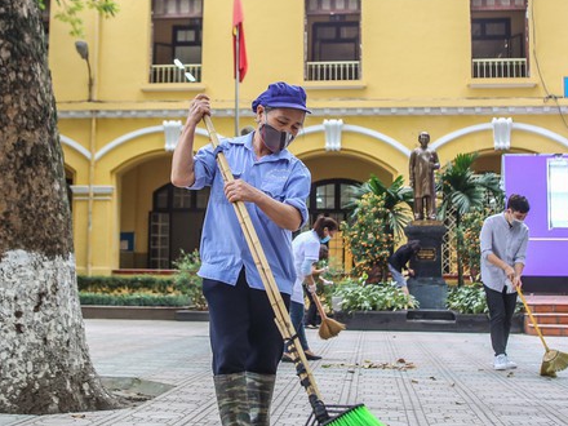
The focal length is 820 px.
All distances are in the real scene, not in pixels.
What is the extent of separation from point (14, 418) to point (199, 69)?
1552cm

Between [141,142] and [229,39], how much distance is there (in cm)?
324

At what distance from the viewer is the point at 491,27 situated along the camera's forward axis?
2022 centimetres

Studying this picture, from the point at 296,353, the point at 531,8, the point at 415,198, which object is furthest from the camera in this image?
the point at 531,8

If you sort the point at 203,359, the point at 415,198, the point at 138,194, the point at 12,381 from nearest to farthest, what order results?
the point at 12,381 → the point at 203,359 → the point at 415,198 → the point at 138,194

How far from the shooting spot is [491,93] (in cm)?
1855

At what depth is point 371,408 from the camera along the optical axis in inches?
219

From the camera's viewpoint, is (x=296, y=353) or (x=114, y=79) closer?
(x=296, y=353)

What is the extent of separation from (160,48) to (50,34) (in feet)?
8.91

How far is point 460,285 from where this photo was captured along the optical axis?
15702mm

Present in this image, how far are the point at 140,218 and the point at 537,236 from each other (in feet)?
34.5

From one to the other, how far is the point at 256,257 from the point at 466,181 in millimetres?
13282

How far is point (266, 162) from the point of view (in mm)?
3868

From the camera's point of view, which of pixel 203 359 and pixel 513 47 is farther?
pixel 513 47

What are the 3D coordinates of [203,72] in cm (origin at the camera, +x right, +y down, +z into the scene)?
(-192, -334, 1947)

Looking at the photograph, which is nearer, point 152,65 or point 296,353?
point 296,353

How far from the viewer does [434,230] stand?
15.1 metres

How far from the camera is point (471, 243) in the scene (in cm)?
1559

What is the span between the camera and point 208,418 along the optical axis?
5.05m

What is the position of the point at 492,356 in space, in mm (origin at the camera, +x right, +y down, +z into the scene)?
(2423, 1672, 9445)

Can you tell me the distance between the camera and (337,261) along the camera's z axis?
60.9ft

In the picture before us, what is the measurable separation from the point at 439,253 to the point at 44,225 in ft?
35.4

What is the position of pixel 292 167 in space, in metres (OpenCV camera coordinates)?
(0.04, -0.22, 3.88)
